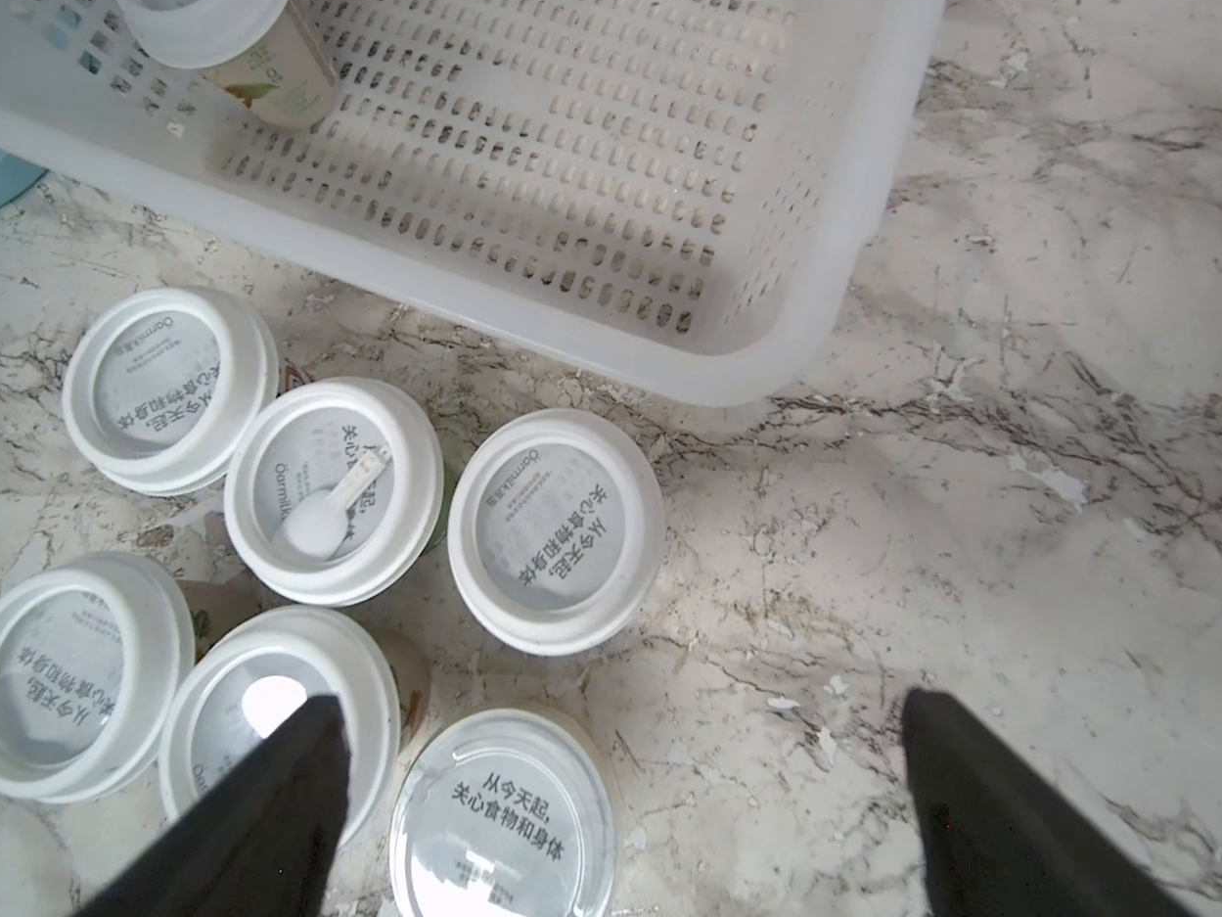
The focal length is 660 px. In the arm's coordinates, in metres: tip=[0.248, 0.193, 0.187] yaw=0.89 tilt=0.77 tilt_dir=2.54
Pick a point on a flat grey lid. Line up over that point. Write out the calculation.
Flat grey lid: at (498, 830)
Spot straight below the gripper: (645, 642)
Error right in the picture ≈ -0.044 m
Error up in the picture ≈ -0.047 m
Picture right, in the arm's axes = (cos(yaw), sin(yaw)) = (cos(0.89), sin(0.89)) = (0.629, 0.777)
Picture up, in the arm's axes = (-sin(yaw), cos(yaw)) = (-0.777, 0.629)
Move = error right · picture right + error up · picture up = -0.044 · (0.629, 0.777) + (-0.047) · (-0.777, 0.629) = (0.009, -0.064) m
New position = tip + move = (0.248, 0.193) + (0.009, -0.064) = (0.257, 0.129) m
Distance to move = √(0.009² + (-0.064)²) = 0.065 m
Lined up already (within 0.02 m)? 0.065 ≥ 0.02, so no
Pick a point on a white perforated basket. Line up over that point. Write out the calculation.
White perforated basket: at (743, 364)
Spot straight below the gripper: (645, 642)
Error right in the picture ≈ 0.031 m
Error up in the picture ≈ 0.076 m
Picture right, in the arm's axes = (cos(yaw), sin(yaw)) = (cos(0.89), sin(0.89)) = (0.629, 0.777)
Picture up, in the arm's axes = (-sin(yaw), cos(yaw)) = (-0.777, 0.629)
Move = error right · picture right + error up · picture up = 0.031 · (0.629, 0.777) + 0.076 · (-0.777, 0.629) = (-0.040, 0.072) m
New position = tip + move = (0.248, 0.193) + (-0.040, 0.072) = (0.208, 0.265) m
Distance to move = √((-0.040)² + 0.072²) = 0.082 m
Lined up already (within 0.02 m)? 0.082 ≥ 0.02, so no
